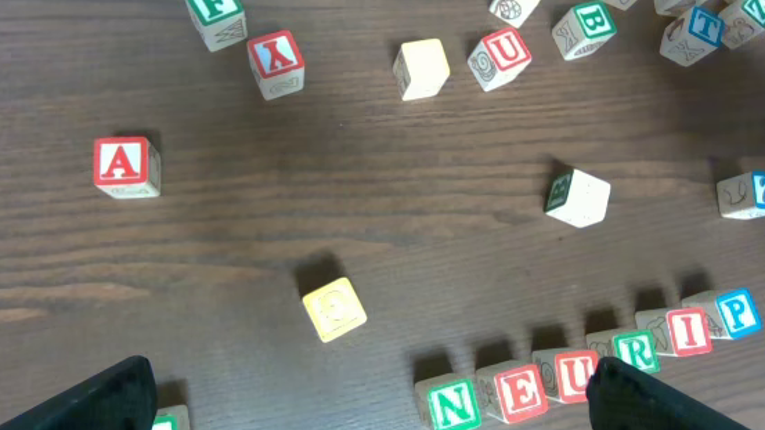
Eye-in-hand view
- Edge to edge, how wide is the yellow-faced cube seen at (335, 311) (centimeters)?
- 3.0 centimeters
